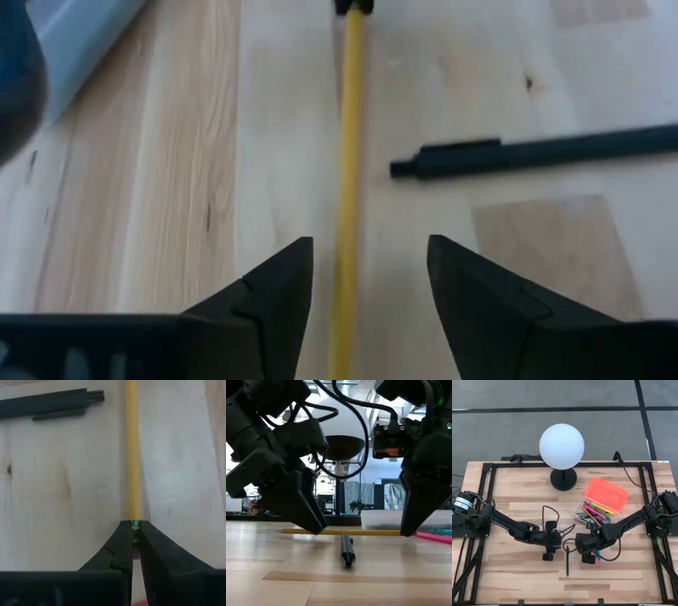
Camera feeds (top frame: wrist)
Still short of the pencil at (350, 158) after the jaws advance 2 in straight ahead? No
Sideways move to line up with the pencil at (350, 158), please. Left: 0.3 in
Vertically, in the tool's frame, how far is it from the tool tip's line to the pencil at (350, 158)? Up: 0.9 in
